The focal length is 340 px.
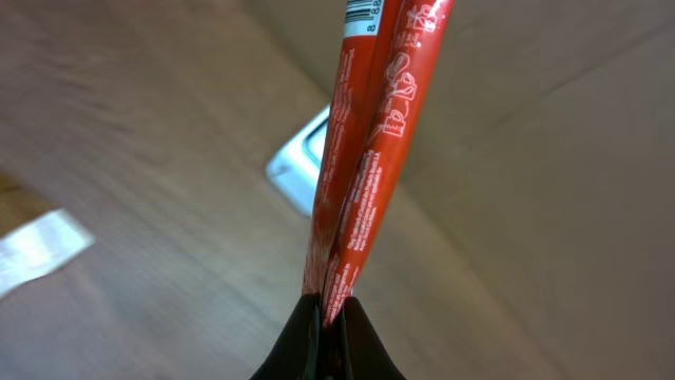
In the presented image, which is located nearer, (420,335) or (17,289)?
(17,289)

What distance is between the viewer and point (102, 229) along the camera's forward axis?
0.34 m

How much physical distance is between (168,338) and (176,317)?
0.066 feet

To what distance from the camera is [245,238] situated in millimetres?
396

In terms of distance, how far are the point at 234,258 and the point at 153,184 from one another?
0.396ft

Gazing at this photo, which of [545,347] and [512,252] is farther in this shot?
[545,347]

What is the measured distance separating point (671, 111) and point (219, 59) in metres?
0.49

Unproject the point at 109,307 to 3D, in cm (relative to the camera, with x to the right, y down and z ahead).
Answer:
(-21.4, 11.3, 32.2)

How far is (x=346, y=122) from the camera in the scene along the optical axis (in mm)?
82

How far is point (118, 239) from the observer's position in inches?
13.55

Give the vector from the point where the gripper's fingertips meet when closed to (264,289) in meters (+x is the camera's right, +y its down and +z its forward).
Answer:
(-0.079, 0.079, 0.290)

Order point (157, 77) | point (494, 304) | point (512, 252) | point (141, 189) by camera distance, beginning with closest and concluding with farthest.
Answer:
point (141, 189)
point (157, 77)
point (512, 252)
point (494, 304)

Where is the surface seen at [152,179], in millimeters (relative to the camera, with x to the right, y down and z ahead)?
(-201, -9, 376)

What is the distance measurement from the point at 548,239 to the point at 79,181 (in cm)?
54.5

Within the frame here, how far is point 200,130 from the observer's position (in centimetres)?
41.8

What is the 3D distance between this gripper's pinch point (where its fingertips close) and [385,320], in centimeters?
36.9

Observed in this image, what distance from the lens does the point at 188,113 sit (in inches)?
16.51

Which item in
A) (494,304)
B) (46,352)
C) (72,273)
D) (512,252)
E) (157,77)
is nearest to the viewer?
(46,352)

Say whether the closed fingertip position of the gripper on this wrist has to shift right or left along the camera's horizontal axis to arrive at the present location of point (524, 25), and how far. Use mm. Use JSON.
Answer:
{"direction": "right", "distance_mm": 180}

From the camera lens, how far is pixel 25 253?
0.989 ft

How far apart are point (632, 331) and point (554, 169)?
0.24 metres

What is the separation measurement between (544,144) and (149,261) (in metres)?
0.44

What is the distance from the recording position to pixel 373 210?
0.08 m

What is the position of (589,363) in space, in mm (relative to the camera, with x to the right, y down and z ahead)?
(373, 257, 497)

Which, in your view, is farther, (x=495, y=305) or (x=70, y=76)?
(x=495, y=305)

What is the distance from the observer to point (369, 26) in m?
0.08

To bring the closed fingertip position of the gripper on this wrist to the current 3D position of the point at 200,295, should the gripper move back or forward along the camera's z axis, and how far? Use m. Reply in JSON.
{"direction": "forward", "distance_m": 0.262}
